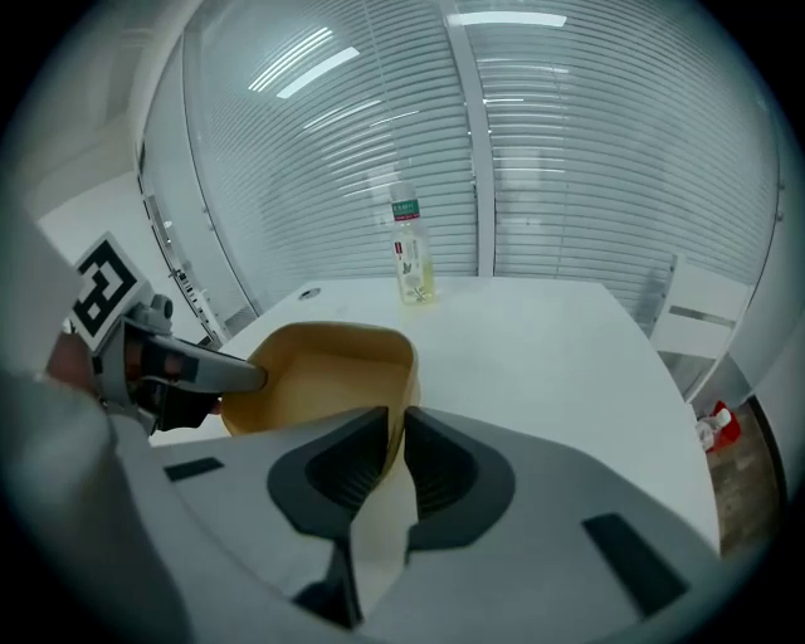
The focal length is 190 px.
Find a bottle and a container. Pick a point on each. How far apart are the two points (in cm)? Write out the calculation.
Bottle: at (410, 257), depth: about 28.1 cm
Container: at (328, 371), depth: about 17.8 cm
Offset across the image: about 16.9 cm
Depth offset = 28.1 - 17.8 = 10.3 cm
Total distance = sqrt(offset across the image^2 + depth offset^2) = sqrt(16.9^2 + 10.3^2) = 19.8 cm
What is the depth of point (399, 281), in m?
0.32
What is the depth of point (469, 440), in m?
0.06
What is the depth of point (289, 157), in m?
0.37
